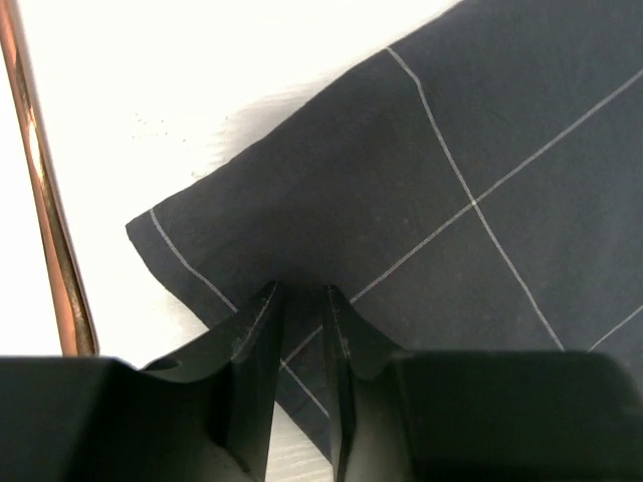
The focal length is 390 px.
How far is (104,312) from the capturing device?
138 mm

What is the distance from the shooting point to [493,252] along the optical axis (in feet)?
0.510

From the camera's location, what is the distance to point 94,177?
128 millimetres

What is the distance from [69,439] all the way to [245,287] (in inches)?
4.35

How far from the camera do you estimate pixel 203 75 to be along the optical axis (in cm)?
12.7

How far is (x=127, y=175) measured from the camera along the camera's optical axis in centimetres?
13.0

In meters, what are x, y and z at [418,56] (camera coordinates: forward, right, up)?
(0.135, 0.035, 0.066)

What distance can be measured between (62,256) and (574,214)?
192 mm

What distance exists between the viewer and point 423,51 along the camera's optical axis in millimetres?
135

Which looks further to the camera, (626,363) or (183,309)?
(626,363)

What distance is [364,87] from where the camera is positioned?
13.4cm

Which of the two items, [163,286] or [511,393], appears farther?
[163,286]

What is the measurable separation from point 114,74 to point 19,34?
0.027 metres

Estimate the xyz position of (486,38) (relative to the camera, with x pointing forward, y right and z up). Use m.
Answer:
(0.137, 0.060, 0.074)

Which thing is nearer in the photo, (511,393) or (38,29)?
(511,393)

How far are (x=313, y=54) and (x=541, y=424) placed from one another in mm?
128

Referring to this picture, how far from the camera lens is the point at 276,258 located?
5.60 inches

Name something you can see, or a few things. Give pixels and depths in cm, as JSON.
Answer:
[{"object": "copper spoon", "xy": [45, 202], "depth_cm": 12.7}]
